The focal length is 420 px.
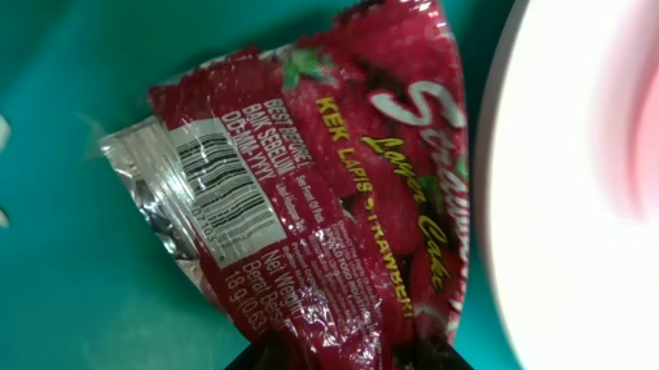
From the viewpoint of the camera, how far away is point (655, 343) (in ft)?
0.419

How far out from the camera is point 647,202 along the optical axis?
113 mm

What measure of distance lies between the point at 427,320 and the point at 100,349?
0.255 ft

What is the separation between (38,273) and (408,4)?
96 mm

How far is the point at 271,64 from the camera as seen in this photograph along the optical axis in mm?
80

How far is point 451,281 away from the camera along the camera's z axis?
8.7 cm

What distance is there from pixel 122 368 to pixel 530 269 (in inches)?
4.08

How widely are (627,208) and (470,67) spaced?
5.9 centimetres

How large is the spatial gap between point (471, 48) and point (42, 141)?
98mm

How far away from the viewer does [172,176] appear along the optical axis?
81 millimetres

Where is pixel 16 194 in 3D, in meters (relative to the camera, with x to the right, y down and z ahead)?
(-0.065, 0.002, 0.091)

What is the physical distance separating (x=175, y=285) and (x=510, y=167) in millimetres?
82

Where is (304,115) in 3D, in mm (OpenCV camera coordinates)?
(-4, -13, 81)

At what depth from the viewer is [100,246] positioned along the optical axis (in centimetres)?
9.6

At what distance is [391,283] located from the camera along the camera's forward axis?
0.284 ft

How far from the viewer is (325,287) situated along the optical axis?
0.085m

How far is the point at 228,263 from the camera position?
84mm

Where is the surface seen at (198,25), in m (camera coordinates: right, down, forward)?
(-0.027, -0.033, 0.090)
